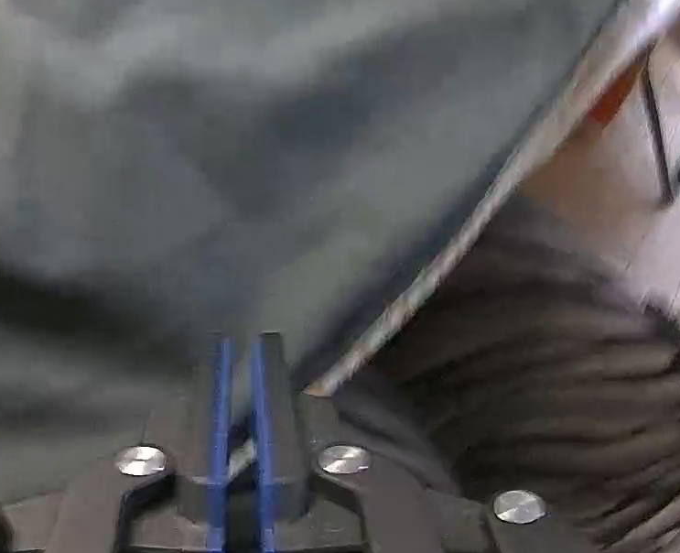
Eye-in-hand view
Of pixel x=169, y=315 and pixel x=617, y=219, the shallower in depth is pixel x=169, y=315.
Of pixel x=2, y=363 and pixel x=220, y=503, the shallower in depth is pixel x=220, y=503.
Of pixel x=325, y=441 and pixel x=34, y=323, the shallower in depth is pixel x=325, y=441.
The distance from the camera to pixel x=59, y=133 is 5.2 in.
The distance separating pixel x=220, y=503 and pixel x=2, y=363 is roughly 2.9 in.
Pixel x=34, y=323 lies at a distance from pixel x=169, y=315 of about 1.3 in.
